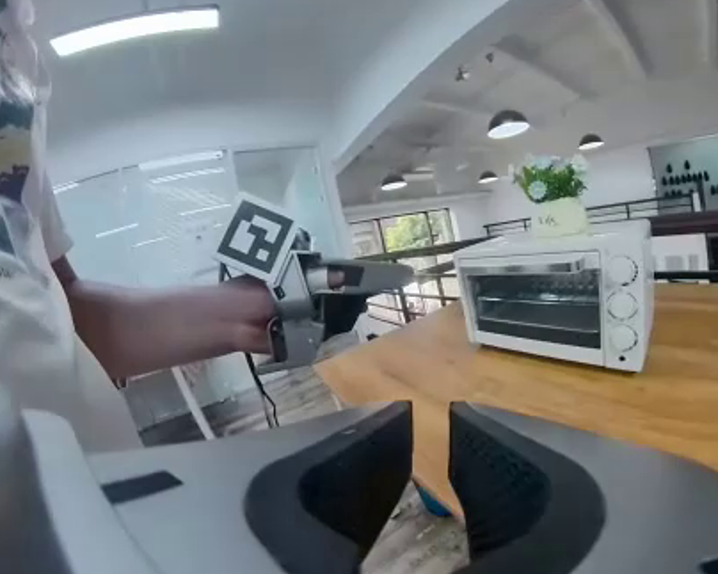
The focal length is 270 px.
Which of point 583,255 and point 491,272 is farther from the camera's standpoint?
point 491,272

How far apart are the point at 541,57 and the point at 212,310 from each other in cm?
481.7

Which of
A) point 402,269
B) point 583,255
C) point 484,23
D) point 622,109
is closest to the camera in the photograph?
point 402,269

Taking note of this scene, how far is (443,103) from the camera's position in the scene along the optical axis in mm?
3665

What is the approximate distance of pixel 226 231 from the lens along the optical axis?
0.230 metres

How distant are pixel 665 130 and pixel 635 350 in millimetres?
5780

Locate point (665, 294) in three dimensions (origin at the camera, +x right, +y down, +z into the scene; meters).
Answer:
(0.898, 0.041, 0.466)

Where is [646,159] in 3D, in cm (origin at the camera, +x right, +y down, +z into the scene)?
(524.6, -246.0, 281.9)

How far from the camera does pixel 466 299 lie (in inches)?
25.05

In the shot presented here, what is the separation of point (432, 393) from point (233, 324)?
17.28 inches

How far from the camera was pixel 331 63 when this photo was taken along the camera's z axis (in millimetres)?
2493

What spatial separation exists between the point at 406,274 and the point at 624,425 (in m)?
0.405

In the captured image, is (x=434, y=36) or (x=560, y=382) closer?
(x=560, y=382)

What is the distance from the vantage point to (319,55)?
2.356 meters

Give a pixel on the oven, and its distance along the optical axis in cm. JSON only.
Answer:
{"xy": [562, 290], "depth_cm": 41.0}

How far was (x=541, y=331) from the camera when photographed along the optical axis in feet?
1.554

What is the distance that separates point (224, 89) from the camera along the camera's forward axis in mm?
2579

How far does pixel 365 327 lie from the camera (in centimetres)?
331.2
